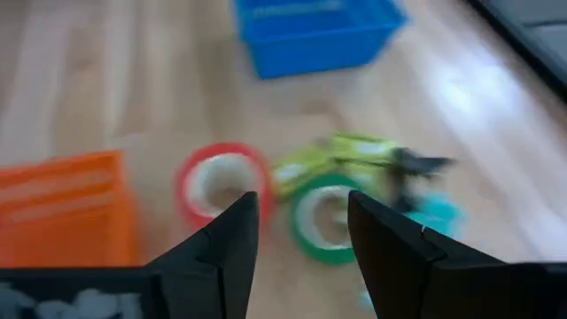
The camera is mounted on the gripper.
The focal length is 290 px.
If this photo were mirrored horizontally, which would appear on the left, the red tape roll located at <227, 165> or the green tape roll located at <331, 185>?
the green tape roll
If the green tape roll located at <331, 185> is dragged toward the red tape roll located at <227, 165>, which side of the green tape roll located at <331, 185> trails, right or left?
right
